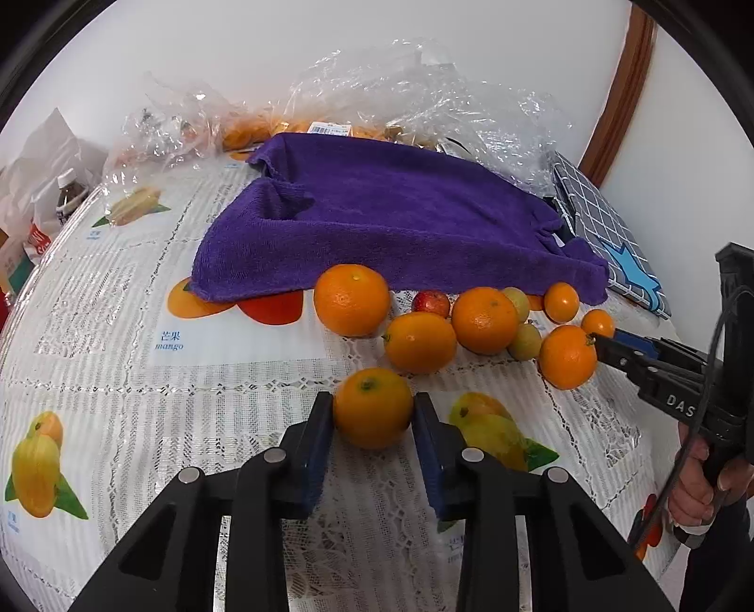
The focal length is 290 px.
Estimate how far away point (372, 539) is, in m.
0.092
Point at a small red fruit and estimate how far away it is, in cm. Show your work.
Position in the image: (436, 302)
Endpoints: (414, 298), (450, 306)
Apparent size = sqrt((450 - 414)^2 + (306 - 298)^2) = 37 px
Physical size: about 2.2 cm
Distance from the camera = focal length * physical size / apparent size = 290 * 2.2 / 37 = 17.2 cm
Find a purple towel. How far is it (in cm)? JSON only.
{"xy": [430, 220], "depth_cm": 25.1}
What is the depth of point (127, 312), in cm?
12.9
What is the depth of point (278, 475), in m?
0.069
